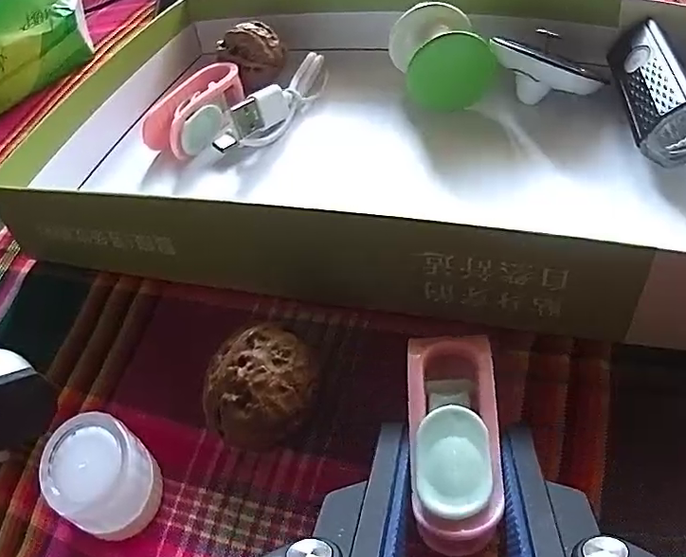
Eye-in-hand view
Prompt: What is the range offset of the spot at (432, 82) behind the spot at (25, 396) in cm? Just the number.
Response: 6.1

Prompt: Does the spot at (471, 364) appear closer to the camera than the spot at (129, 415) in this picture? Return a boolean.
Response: True

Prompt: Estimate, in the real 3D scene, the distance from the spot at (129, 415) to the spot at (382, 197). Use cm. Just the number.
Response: 10.1

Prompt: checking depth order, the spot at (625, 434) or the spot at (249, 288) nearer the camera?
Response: spot at (625, 434)

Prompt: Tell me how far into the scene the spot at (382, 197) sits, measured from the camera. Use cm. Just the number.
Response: 18.5

